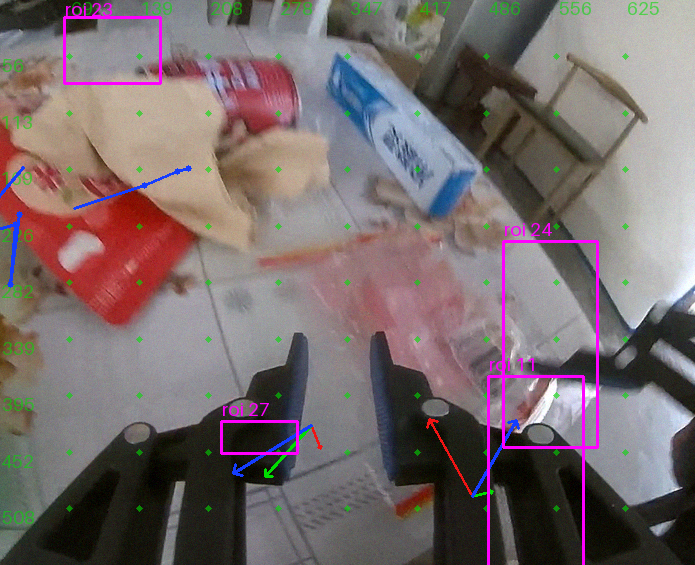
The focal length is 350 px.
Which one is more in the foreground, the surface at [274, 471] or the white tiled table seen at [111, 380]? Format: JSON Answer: {"value": "surface at [274, 471]"}
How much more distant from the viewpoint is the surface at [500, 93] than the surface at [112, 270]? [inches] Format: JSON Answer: {"value_in": 43.3}
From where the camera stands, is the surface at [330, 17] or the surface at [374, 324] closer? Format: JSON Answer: {"value": "surface at [374, 324]"}
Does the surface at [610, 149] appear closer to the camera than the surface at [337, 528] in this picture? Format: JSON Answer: {"value": false}
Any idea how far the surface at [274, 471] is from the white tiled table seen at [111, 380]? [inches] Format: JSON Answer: {"value_in": 3.7}
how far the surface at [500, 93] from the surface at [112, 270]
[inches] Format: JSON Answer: {"value_in": 61.2}
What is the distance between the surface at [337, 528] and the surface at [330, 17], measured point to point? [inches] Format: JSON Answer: {"value_in": 71.2}
